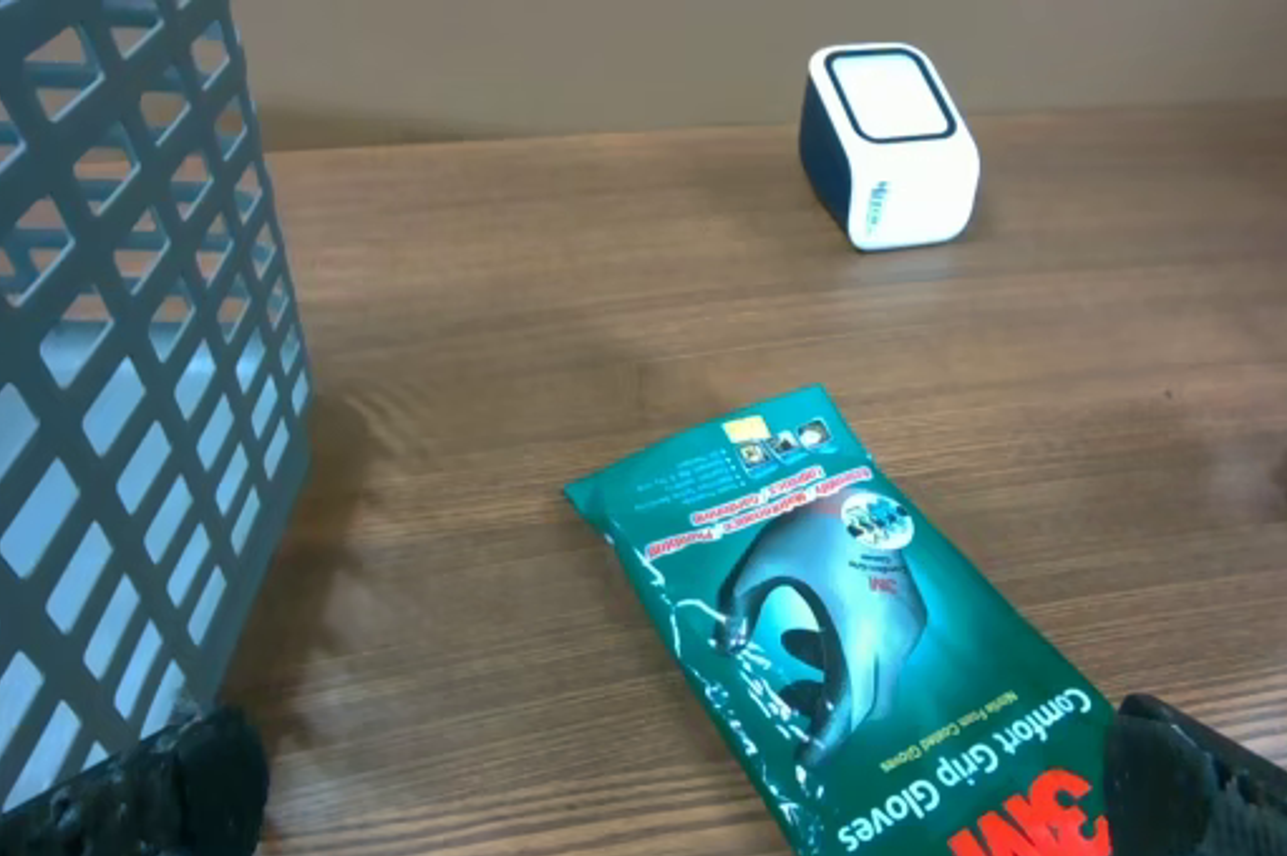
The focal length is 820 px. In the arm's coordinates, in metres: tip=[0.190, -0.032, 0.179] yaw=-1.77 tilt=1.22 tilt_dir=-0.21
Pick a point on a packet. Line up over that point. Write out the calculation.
Packet: at (912, 721)
Where the gripper would land: below the image
Offset right in the image ≈ 0.088 m
Offset up in the image ≈ 0.091 m
Image right, in the arm's axes = (cos(yaw), sin(yaw)) = (cos(-1.77), sin(-1.77)) = (-0.198, -0.980)
Image up, in the arm's axes = (-sin(yaw), cos(yaw)) = (0.980, -0.198)
Move = offset right × image right + offset up × image up = 0.088 × (-0.198, -0.980) + 0.091 × (0.980, -0.198) = (0.072, -0.104) m
Goal = tip + move = (0.190, -0.032) + (0.072, -0.104) = (0.262, -0.136) m
Length of the move = √(0.072² + (-0.104)²) = 0.126 m
Lined up to begin with (within 0.02 m)? 0.126 ≥ 0.02, so no
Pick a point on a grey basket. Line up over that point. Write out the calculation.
Grey basket: at (94, 376)
Where the gripper would land: below the image
Offset right in the image ≈ -0.140 m
Offset up in the image ≈ 0.105 m
Image right, in the arm's axes = (cos(yaw), sin(yaw)) = (cos(-1.77), sin(-1.77)) = (-0.198, -0.980)
Image up, in the arm's axes = (-sin(yaw), cos(yaw)) = (0.980, -0.198)
Move = offset right × image right + offset up × image up = -0.140 × (-0.198, -0.980) + 0.105 × (0.980, -0.198) = (0.131, 0.116) m
Goal = tip + move = (0.190, -0.032) + (0.131, 0.116) = (0.321, 0.084) m
Length of the move = √(0.131² + 0.116²) = 0.175 m
Lined up to begin with (within 0.02 m)? 0.175 ≥ 0.02, so no
